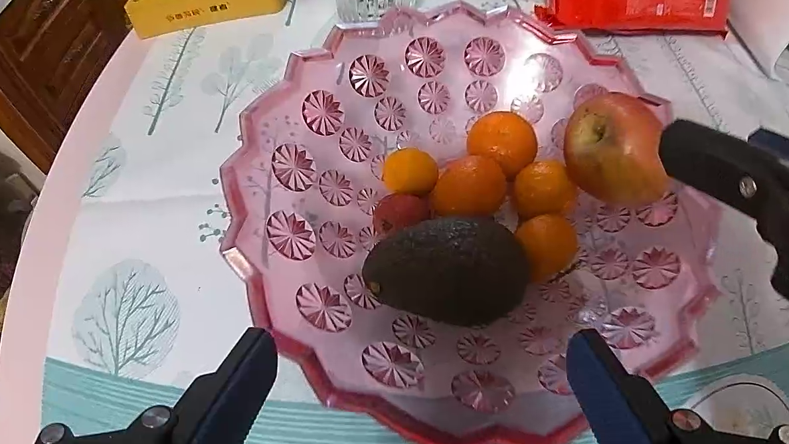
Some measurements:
Query: Can u tell how long the avocado is
Measure in centimeters. Return JSON.
Result: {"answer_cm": 8.3}
Query: the avocado, width
Measure in centimeters. Return JSON.
Result: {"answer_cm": 5.2}
